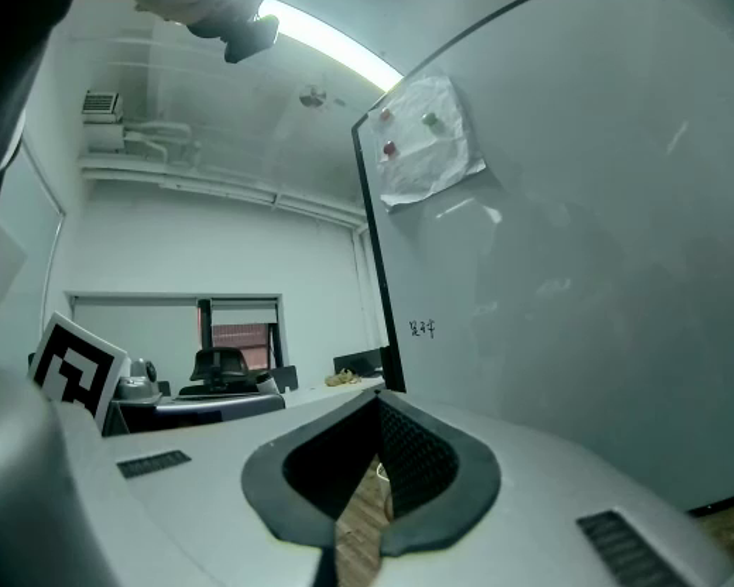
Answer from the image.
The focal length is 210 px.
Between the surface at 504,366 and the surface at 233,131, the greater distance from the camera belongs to the surface at 233,131.
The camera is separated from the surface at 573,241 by 0.179 meters.
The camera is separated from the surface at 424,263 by 0.337 meters.
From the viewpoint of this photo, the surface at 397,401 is 0.094 meters away.
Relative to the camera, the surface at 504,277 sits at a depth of 0.244 meters.
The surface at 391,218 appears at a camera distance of 0.390 meters.
